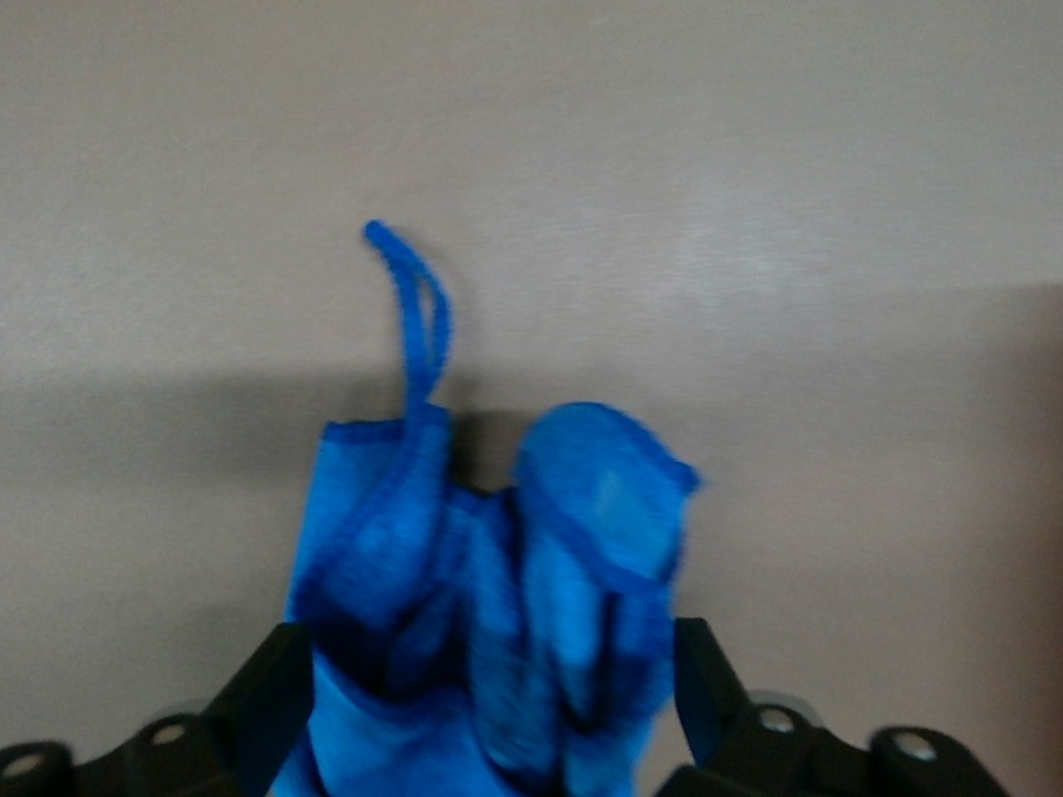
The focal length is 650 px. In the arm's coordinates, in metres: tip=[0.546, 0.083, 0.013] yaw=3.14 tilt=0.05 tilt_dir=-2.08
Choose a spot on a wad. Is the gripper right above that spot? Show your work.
Wad: at (499, 598)
Spot straight below the gripper: (493, 634)
Gap right in the picture ≈ 0.002 m
Gap up in the picture ≈ 0.018 m
Picture right, in the arm's axes = (cos(yaw), sin(yaw)) = (cos(3.14), sin(3.14)) = (-1.000, 0.002)
Picture up, in the arm's axes = (-sin(yaw), cos(yaw)) = (-0.002, -1.000)
Move = gap right · picture right + gap up · picture up = 0.002 · (-1.000, 0.002) + 0.018 · (-0.002, -1.000) = (-0.002, -0.018) m
Goal = tip + move = (0.546, 0.083) + (-0.002, -0.018) = (0.544, 0.065) m
Distance to move = √((-0.002)² + (-0.018)²) = 0.018 m
Lined up (within 0.02 m)? 0.018 < 0.02, so yes
